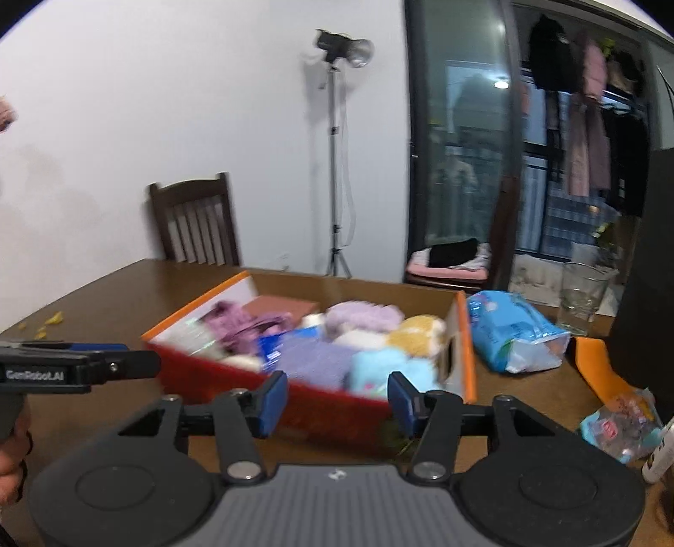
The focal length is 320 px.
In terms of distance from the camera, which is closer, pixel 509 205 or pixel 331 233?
pixel 509 205

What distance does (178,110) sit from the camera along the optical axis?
0.917 m

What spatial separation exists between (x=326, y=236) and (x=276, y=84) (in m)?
0.993

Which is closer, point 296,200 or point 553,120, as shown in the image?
point 296,200

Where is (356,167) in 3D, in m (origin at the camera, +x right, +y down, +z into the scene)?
(0.113, -0.618, 1.768)

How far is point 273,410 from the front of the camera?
0.099 m

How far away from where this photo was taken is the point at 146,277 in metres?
0.708

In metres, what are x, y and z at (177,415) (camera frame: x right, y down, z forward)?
(-0.044, 0.038, 0.072)

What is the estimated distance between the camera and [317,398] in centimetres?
23.2

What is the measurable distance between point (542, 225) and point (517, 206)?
204.6 centimetres

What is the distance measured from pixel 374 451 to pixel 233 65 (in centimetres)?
147.1

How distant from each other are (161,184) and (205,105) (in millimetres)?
382

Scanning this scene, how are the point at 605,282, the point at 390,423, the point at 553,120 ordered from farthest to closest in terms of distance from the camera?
the point at 553,120
the point at 605,282
the point at 390,423

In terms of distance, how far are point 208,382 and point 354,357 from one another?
0.467 feet

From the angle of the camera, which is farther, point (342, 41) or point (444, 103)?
point (444, 103)

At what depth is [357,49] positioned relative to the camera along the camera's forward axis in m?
1.352

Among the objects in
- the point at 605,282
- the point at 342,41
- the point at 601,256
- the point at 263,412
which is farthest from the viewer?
the point at 601,256

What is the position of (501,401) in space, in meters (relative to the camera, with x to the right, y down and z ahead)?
(0.051, 0.038, 0.081)

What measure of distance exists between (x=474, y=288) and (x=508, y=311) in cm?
115.5

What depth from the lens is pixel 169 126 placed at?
0.899 metres

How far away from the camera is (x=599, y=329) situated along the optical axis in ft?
1.306

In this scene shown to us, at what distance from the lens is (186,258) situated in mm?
1001

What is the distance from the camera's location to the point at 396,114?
1.631 metres
